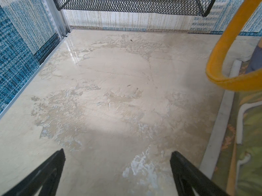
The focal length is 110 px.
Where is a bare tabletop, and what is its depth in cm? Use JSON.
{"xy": [102, 85], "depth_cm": 23.0}
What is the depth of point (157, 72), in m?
0.244
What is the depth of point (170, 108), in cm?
19.0
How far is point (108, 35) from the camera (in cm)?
34.7
